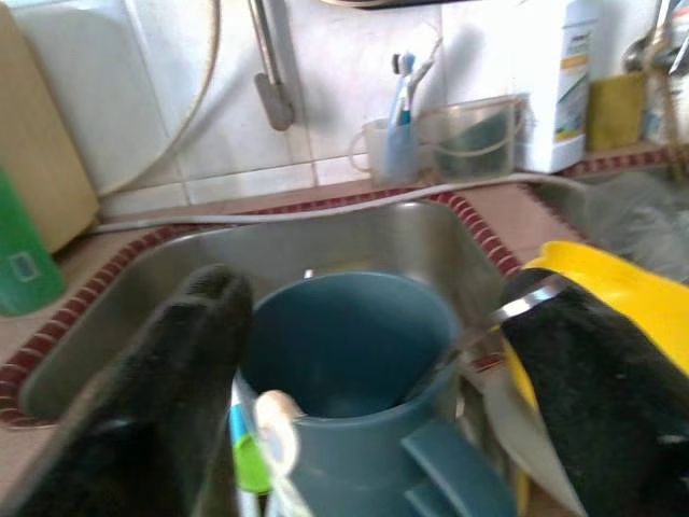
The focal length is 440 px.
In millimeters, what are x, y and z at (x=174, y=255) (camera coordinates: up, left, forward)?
(-1, 218, 551)

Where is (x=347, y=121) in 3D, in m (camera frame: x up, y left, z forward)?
(0.182, -0.001, 0.588)

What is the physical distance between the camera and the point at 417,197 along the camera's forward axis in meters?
0.534

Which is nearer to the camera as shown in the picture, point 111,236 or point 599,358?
point 599,358

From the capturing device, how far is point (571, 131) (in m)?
0.514

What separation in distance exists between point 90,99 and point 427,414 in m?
0.617

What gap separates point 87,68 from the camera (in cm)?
54.8

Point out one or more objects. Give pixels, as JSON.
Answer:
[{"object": "blue mug", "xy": [355, 378]}]

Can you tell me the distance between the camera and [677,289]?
20.3cm

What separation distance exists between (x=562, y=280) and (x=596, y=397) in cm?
2.8

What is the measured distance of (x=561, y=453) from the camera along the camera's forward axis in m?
0.077

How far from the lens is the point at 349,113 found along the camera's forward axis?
58.4 centimetres

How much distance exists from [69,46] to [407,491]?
63.6 centimetres

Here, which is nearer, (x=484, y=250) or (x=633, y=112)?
(x=484, y=250)

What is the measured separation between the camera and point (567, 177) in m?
0.542

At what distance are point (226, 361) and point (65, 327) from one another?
1.278 feet

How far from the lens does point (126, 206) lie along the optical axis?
0.630 m

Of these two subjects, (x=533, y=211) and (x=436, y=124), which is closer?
(x=533, y=211)
